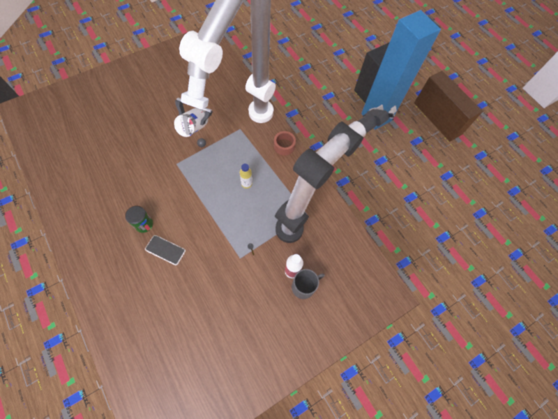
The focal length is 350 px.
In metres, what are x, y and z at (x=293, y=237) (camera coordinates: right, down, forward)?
(0.059, 0.111, 1.364)

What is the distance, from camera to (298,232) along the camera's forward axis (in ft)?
4.508

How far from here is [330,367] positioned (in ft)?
6.658

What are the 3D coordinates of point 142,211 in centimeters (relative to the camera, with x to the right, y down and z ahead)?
(-51.3, 0.7, 130.6)

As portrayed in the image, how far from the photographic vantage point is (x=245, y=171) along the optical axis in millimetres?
1359

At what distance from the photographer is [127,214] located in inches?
51.11

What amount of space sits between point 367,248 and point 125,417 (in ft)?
3.403

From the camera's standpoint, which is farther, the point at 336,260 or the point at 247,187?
the point at 247,187

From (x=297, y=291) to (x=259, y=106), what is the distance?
82.4 cm

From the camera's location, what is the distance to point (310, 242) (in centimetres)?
139.8

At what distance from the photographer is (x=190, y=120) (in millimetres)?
1116

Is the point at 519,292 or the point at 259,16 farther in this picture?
the point at 519,292

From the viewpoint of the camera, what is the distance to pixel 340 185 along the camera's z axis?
249.6cm

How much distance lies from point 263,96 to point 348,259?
2.465 ft

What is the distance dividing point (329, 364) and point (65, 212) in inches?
46.80

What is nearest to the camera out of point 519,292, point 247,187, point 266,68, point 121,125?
point 266,68

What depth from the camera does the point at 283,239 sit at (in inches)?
53.89
